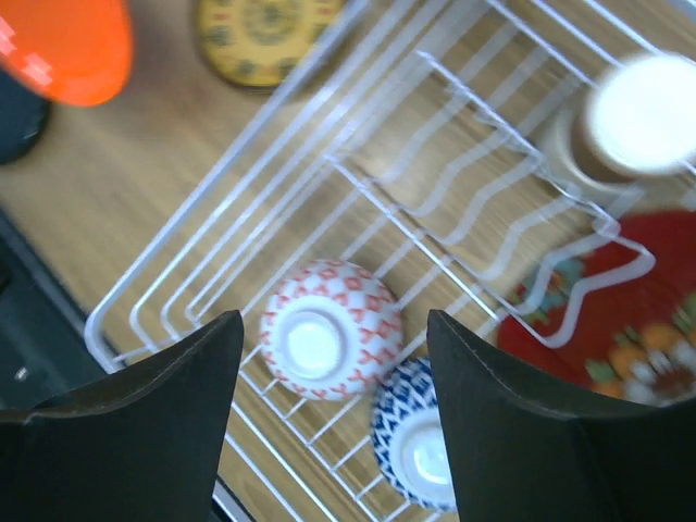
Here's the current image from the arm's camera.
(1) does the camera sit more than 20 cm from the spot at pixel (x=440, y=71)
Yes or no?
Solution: Yes.
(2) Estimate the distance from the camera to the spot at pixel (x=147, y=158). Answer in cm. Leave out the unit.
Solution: 42.1
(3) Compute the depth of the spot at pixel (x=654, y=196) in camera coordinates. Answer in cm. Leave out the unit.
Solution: 31.9
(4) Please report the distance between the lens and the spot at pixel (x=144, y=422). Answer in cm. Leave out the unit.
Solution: 7.8
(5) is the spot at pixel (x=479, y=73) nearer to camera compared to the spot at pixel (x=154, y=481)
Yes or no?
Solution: No.
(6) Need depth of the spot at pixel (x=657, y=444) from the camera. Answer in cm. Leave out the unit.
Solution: 4.1
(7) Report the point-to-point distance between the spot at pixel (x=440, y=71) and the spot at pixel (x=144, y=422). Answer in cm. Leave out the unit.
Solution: 34.9
